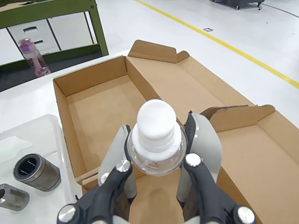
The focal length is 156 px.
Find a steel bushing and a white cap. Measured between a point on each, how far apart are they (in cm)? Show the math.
Steel bushing: at (9, 197), depth ≈ 25.3 cm
White cap: at (157, 133), depth ≈ 7.6 cm
Difference in the image plane ≈ 29.0 cm
Depth difference = 25.3 - 7.6 = 17.7 cm
Distance = sqrt(difference in the image plane^2 + depth difference^2) = sqrt(29.0^2 + 17.7^2) = 34.0 cm
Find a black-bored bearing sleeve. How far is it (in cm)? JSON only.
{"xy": [37, 172], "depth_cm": 25.7}
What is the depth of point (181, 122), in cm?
30.7
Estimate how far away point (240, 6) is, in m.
2.953
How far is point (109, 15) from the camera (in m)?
2.691
